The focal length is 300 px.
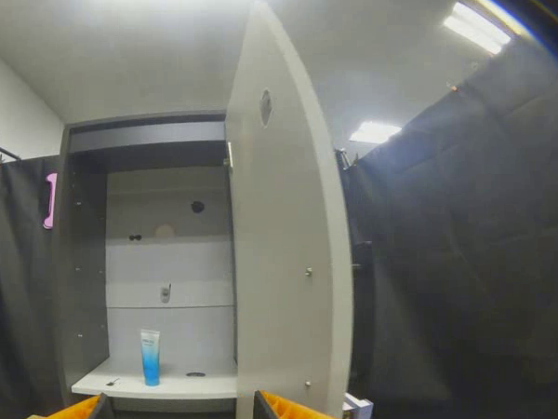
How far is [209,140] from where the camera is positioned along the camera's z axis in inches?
10.33

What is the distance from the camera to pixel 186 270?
1.004ft

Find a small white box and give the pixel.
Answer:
[356,409]

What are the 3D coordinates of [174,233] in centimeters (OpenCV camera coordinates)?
(-11.4, 2.8, 31.9)

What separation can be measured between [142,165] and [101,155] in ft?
0.213

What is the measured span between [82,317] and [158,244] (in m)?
0.127

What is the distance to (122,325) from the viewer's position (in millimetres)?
268

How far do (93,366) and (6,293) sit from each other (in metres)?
0.282

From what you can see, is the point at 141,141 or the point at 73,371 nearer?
the point at 73,371

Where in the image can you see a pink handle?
(52, 200)

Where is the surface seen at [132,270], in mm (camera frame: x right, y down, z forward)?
(-155, 72, 292)

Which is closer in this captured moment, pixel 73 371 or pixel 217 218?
pixel 73 371

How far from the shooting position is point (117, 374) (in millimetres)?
202

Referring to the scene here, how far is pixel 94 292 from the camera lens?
0.243m

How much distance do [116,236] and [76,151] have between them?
0.126m

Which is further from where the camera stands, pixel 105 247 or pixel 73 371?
pixel 105 247

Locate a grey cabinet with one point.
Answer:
[86,247]

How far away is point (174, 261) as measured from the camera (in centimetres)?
30.7

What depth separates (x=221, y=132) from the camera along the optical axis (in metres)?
0.269

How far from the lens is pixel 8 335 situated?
288 millimetres
